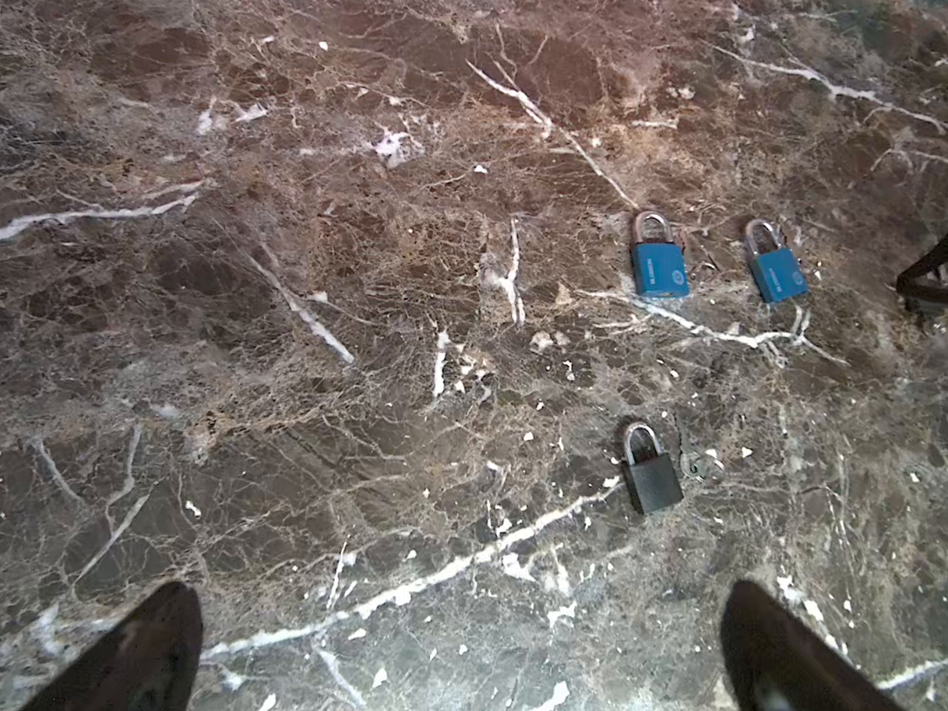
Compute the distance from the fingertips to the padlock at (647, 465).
The gap is 26.8cm.
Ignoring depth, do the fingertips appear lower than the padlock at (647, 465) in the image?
Yes.
